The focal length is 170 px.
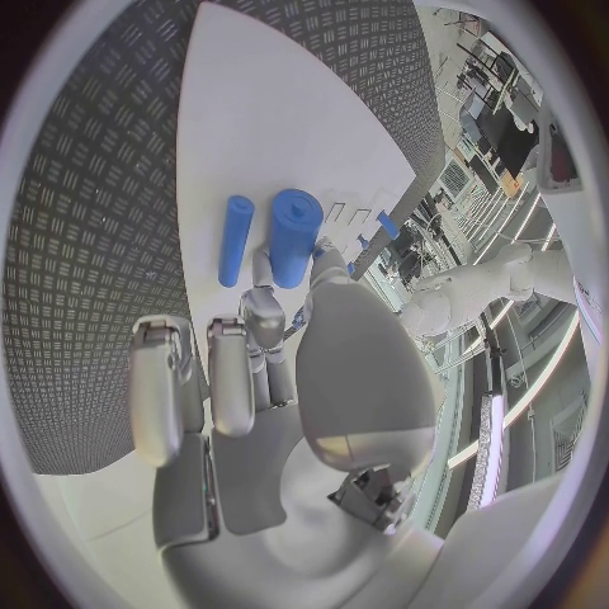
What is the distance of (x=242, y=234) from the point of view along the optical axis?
8.5 cm

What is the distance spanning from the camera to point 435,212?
57.7cm

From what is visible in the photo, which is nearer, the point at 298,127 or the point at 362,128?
the point at 298,127

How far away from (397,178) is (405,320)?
24.9 centimetres

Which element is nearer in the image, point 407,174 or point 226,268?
point 226,268

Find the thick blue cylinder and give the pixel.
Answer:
[294, 234]

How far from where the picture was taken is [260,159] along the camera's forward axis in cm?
7.7

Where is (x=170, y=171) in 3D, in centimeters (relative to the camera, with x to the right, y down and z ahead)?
(-5.6, -4.6, 5.4)

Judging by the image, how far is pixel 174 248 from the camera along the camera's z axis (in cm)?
8.1

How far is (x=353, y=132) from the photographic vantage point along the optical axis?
0.098m

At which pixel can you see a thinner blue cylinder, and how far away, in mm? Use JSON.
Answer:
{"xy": [236, 240], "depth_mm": 85}

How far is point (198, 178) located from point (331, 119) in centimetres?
8.2

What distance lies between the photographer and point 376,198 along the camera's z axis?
203mm

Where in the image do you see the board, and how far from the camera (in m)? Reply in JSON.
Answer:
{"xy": [279, 114], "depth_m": 0.064}

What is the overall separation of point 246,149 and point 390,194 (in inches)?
9.81

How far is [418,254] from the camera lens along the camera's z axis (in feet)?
4.371

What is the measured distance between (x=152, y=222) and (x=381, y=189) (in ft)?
0.795

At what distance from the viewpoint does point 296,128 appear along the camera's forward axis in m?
0.075

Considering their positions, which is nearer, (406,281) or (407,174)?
(407,174)

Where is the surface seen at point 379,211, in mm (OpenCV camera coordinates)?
(135, -122, 248)
